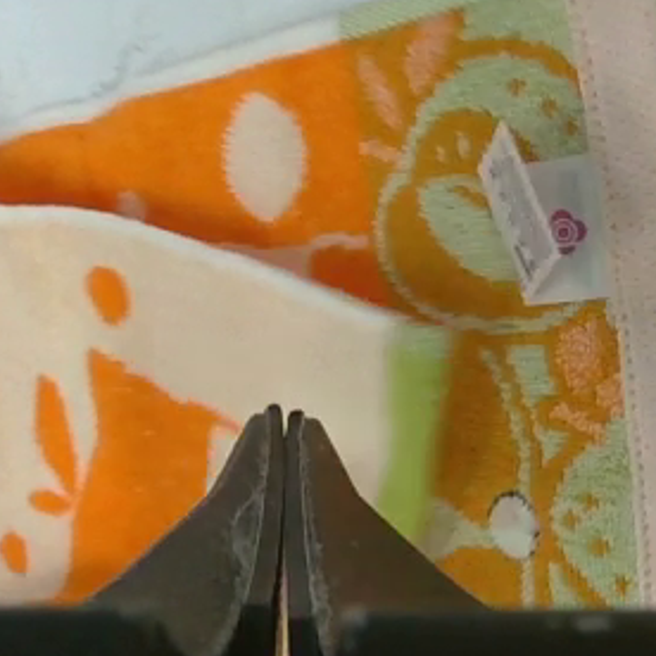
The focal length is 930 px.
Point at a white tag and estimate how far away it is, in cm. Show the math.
Location: (547, 200)
Opposite edges: (494, 217), (599, 207)
Size in pixels = √((599 - 494)² + (217 - 207)²) = 105 px
Actual size ≈ 2.2 cm
Depth = focal length · actual size / size in pixels = 930 · 2.2 / 105 = 19.5 cm
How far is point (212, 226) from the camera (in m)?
0.26
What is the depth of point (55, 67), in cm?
29.2
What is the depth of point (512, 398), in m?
0.21
